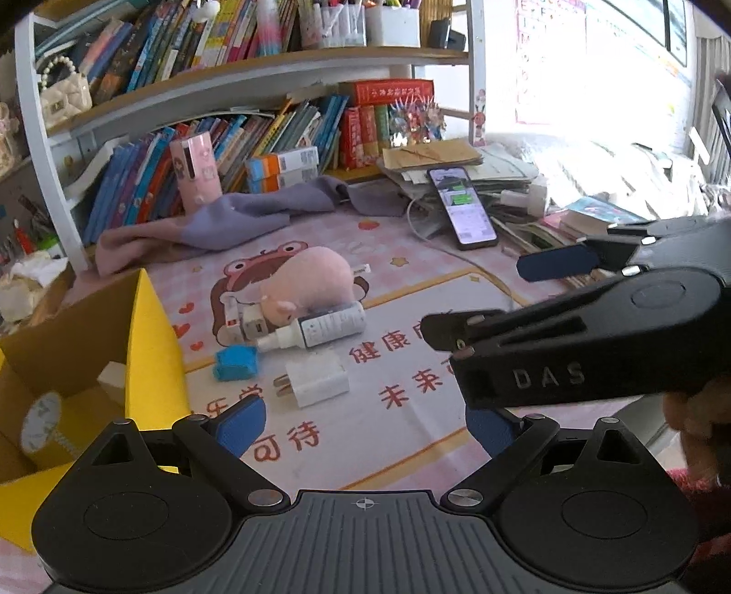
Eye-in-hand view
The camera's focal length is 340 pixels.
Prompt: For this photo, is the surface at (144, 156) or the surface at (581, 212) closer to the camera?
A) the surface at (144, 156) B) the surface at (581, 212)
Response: B)

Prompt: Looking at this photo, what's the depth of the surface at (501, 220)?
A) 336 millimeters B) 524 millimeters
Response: B)

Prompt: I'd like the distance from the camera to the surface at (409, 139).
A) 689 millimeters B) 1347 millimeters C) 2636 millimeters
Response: A)

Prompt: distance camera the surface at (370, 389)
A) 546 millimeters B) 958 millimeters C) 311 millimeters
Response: C)

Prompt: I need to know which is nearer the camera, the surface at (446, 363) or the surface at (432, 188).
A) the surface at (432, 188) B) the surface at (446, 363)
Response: B)

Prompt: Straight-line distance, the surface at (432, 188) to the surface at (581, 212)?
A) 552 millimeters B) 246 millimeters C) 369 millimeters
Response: B)

